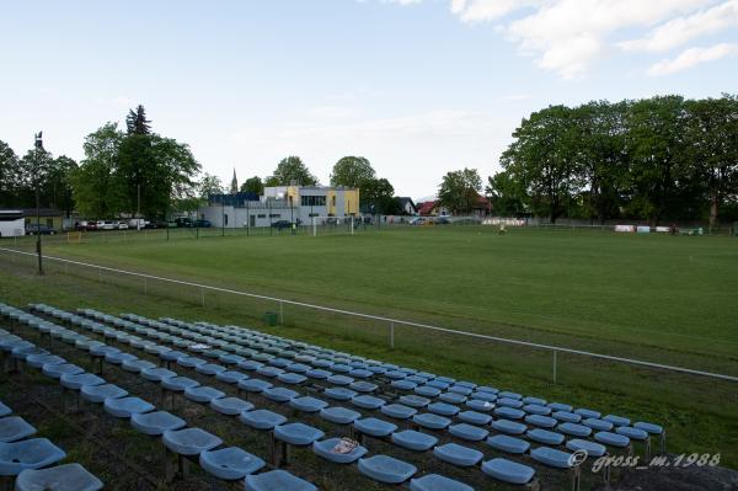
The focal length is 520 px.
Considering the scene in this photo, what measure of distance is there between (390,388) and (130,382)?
481cm

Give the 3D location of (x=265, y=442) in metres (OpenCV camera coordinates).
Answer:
(-1.42, 2.70, 7.07)

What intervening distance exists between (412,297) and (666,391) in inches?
511

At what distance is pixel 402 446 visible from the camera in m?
5.91

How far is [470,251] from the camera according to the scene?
43.9 metres

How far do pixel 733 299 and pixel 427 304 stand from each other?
43.6 ft

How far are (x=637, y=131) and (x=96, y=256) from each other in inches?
2890

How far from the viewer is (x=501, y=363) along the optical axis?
1291 cm

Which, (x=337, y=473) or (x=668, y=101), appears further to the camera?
(x=668, y=101)

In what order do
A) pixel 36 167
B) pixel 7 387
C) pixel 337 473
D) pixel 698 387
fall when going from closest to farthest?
pixel 337 473
pixel 7 387
pixel 698 387
pixel 36 167

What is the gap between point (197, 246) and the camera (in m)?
46.9

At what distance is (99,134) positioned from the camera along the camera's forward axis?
255 ft

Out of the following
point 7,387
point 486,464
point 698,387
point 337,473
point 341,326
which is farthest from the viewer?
point 341,326

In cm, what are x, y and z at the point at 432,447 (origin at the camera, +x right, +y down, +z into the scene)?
(73, 232, 595)

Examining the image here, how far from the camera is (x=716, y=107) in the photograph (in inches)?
2785

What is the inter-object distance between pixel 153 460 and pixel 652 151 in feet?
274

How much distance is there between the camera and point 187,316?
58.2 ft

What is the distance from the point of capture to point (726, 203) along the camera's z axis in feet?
257

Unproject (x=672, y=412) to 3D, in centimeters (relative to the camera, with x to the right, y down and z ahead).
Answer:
(573, 316, 977)

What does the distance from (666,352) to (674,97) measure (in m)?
77.7

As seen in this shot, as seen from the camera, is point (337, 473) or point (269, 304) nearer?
point (337, 473)

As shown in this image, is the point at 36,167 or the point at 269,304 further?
the point at 36,167

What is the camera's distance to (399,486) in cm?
529
